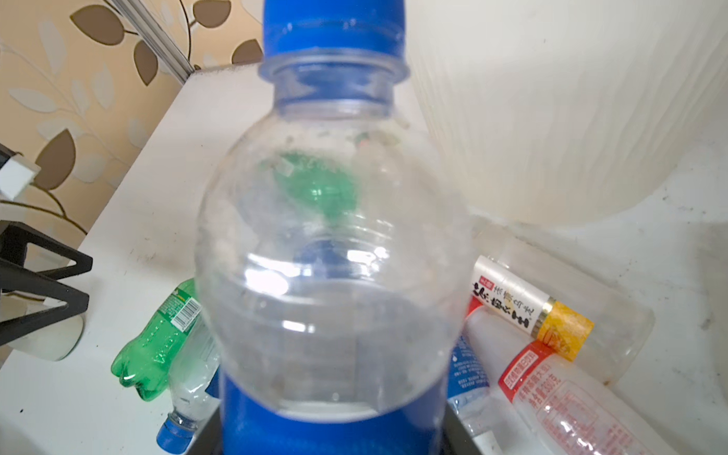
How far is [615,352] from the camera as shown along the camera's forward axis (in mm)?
244

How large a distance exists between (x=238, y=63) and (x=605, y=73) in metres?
0.727

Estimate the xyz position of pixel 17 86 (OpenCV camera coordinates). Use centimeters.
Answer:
(-58.6, -22.3, 53.0)

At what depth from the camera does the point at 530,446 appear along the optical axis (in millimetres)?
276

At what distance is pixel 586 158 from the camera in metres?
0.256

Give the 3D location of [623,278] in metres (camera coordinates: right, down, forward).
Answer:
(0.210, 0.038, 0.309)

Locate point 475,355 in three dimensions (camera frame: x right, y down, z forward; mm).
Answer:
(82, 88, 276)

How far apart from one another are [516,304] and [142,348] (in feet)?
1.158

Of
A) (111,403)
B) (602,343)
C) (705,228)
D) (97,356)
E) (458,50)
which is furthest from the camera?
(97,356)

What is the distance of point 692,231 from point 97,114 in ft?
2.919

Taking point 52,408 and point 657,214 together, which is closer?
point 657,214

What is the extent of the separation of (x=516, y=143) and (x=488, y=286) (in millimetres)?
106

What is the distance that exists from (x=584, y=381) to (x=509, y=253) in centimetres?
9.1

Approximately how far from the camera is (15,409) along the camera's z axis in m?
0.452

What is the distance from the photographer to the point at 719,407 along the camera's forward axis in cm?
25.8

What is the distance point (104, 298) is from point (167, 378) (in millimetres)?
237

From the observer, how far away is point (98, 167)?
65.8 centimetres

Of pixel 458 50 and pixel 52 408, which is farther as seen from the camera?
pixel 52 408

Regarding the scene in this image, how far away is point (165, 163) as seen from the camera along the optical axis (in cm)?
61.8

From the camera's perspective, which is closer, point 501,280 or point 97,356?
point 501,280

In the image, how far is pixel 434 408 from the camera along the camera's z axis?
70 mm

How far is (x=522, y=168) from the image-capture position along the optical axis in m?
0.280

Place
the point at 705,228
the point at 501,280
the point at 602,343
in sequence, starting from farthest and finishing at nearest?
the point at 705,228
the point at 501,280
the point at 602,343
